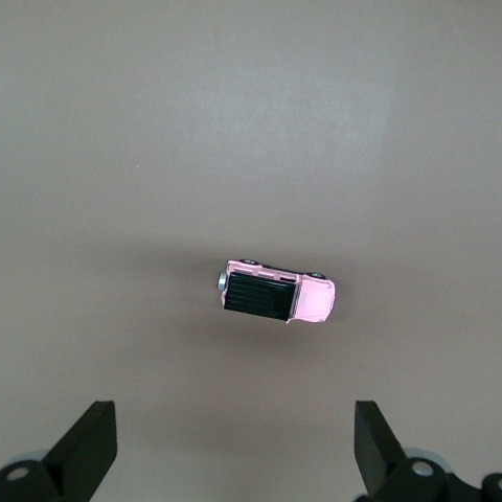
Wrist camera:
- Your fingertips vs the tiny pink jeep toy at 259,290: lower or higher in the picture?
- lower
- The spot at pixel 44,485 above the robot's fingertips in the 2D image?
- no
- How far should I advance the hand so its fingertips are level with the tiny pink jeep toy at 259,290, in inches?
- 10.5 inches
